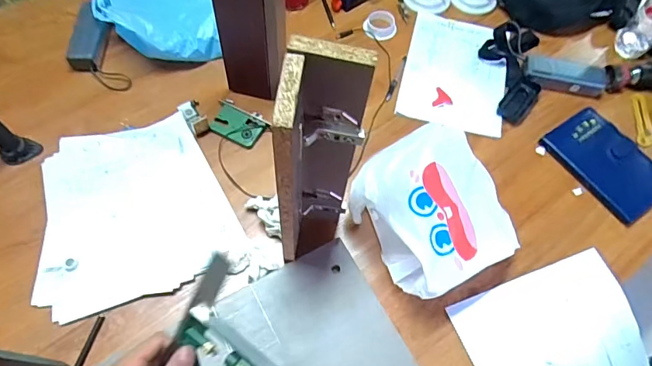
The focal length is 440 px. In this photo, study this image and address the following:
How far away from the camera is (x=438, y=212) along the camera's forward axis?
0.639 m

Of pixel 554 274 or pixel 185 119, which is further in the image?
pixel 185 119

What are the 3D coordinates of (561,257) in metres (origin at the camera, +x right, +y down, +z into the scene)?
(0.397, 0.126, 0.738)

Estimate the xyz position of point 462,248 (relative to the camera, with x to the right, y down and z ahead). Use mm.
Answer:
(198, 95, 637)

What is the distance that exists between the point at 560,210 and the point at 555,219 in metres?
0.021

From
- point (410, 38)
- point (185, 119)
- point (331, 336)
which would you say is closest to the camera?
point (331, 336)

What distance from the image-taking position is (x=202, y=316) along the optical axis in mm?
413

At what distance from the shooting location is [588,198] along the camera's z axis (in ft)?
2.587

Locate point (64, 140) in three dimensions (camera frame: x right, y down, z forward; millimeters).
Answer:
(-463, -75, 774)

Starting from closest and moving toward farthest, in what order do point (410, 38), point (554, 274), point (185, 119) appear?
point (554, 274), point (185, 119), point (410, 38)

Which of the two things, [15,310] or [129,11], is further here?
[129,11]

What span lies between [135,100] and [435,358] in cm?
70.5

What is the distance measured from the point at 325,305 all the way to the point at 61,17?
0.851 m

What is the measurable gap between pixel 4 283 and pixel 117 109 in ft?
1.135

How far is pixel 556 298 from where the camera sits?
27.79 inches

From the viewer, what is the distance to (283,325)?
25.41 inches

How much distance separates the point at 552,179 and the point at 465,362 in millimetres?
380

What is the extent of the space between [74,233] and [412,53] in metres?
0.726

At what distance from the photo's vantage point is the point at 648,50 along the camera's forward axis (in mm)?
937

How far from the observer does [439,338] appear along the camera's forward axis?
0.668 metres

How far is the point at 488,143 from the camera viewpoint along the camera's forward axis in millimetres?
839

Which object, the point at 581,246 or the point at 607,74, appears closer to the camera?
the point at 581,246

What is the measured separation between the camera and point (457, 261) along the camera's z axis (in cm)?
62.1
